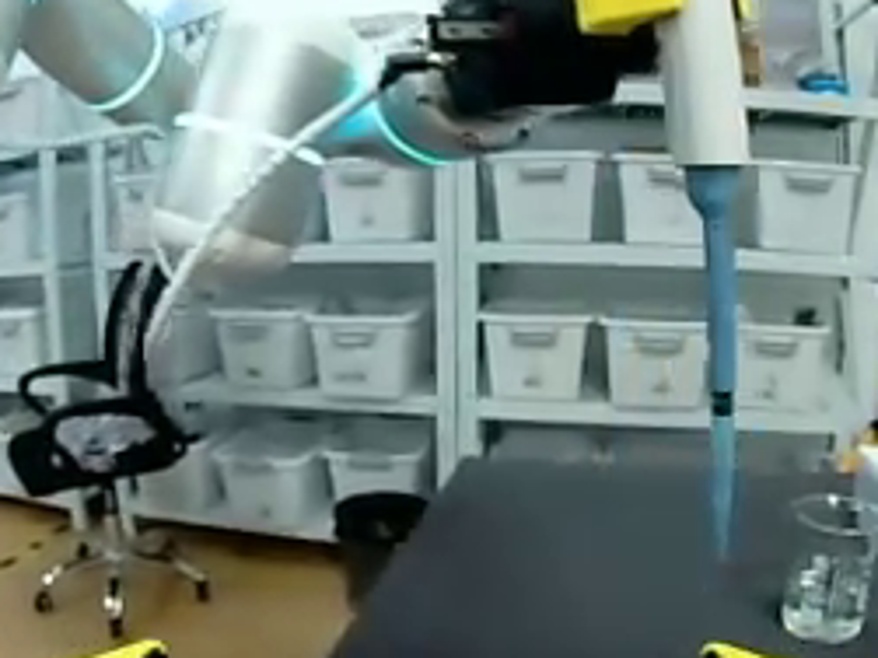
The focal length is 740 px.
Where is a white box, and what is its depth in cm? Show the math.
Position in the image: (536, 344)
Edge pixels: (489, 348), (583, 355)
Apparent size = √((583 − 489)² + (355 − 348)²) = 94 px
Physical size ≈ 24.7 cm
Distance from the camera = focal length × physical size / apparent size = 740 × 24.7 / 94 = 194.4 cm
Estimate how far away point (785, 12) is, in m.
1.985
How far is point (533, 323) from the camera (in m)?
1.891
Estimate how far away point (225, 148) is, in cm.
42.7
